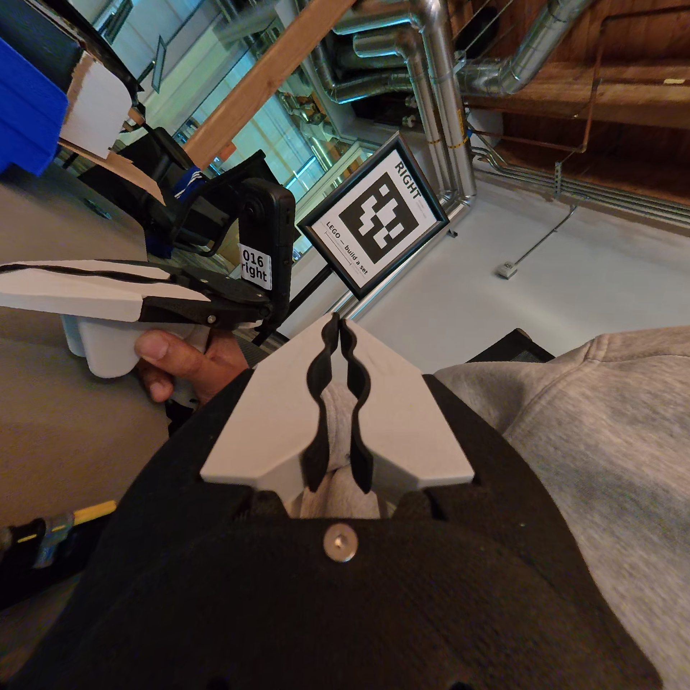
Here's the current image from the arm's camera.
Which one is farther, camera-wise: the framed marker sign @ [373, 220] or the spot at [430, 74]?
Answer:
It's the spot at [430, 74].
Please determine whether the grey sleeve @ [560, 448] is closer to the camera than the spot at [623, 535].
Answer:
No.
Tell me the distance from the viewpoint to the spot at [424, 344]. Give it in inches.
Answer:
It's 104.4 in away.
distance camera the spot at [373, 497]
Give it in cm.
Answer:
About 24.6 cm.
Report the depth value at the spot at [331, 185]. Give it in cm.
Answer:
It's 404.3 cm away.
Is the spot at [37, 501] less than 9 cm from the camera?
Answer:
No.
